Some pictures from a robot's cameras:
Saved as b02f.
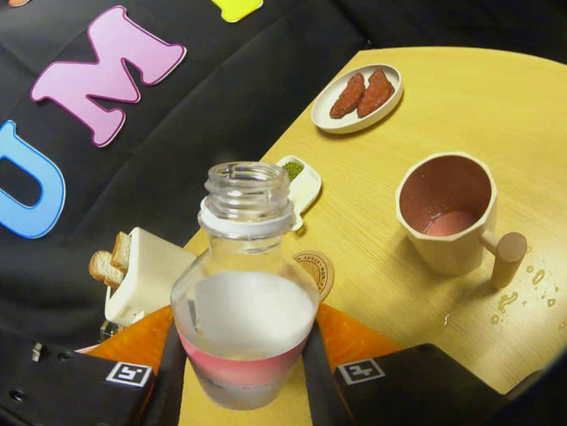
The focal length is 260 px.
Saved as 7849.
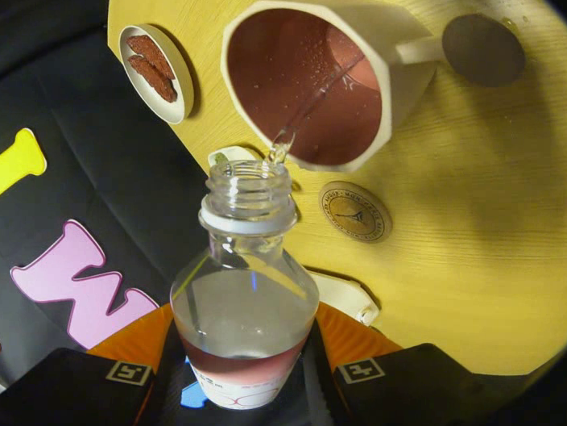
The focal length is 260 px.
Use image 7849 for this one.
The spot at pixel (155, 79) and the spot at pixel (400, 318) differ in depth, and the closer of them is the spot at pixel (155, 79).
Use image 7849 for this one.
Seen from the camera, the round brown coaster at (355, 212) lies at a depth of 0.296 m.
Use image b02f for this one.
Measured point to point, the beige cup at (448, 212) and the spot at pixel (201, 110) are 0.599 m apart.
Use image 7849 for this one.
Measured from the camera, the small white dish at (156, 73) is 0.314 m away.
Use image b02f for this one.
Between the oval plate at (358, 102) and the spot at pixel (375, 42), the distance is 0.602 m.
